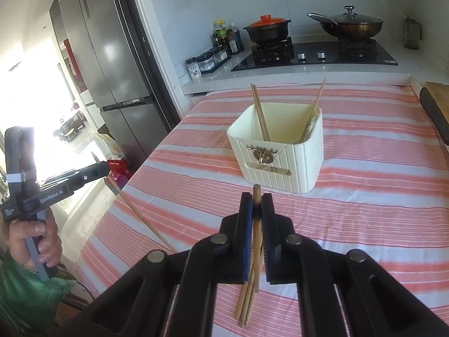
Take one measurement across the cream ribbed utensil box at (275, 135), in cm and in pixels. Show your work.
Real span ≈ 17.8 cm
Opposite edges: (273, 188), (277, 103)
Span in pixels = √((277 − 273)² + (188 − 103)²) = 85 px
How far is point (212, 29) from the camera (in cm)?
116.4
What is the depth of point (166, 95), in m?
0.933
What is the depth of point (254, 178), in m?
0.419
